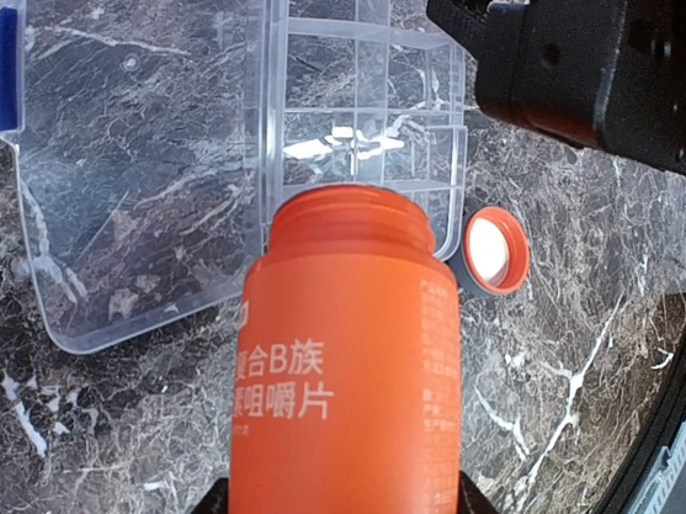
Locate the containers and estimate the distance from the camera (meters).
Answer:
(367, 122), 0.231 meters

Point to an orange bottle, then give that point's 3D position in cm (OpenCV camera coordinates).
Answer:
(349, 395), at (0.1, 2.3, 6.7)

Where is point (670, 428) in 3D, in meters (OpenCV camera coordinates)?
(0.341, 0.173, 0.321)

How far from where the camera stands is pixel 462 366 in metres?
0.228

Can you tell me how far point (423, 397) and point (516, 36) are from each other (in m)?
0.061

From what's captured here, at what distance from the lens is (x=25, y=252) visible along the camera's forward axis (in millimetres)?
151

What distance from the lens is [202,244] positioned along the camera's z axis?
185 millimetres

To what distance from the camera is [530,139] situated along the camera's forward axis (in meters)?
0.286

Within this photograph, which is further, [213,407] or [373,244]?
[213,407]

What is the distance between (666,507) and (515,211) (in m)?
0.383

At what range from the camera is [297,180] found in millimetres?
210

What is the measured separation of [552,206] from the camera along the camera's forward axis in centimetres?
28.2

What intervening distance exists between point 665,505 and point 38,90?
626mm

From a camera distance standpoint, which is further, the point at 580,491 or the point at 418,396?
the point at 580,491

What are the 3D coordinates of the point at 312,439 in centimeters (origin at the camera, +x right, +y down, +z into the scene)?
(-0.5, 3.0, 6.5)

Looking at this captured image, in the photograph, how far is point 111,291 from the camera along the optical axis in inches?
6.50

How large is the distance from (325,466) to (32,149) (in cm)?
19.3

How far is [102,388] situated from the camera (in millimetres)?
156

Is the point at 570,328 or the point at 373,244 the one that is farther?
the point at 570,328
